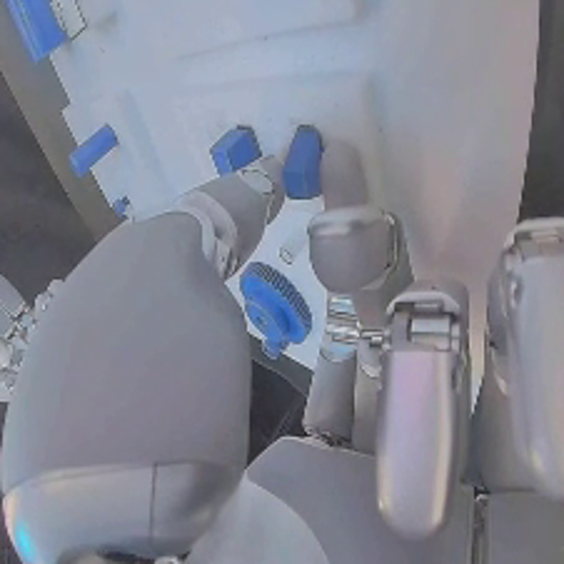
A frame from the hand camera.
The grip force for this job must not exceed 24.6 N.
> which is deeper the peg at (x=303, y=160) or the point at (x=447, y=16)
the peg at (x=303, y=160)
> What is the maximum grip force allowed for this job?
The maximum grip force allowed is 24.6 N.
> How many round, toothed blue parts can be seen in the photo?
There is one round, toothed blue part.
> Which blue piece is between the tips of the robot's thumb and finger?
The upright blue block
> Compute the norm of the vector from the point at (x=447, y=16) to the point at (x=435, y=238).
6.8 cm
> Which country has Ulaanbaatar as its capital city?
Mongolia
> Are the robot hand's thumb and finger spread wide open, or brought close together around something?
They are brought close together around a small blue piece.
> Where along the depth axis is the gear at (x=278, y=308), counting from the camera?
22.2 cm
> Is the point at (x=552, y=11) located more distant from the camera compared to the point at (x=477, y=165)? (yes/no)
no
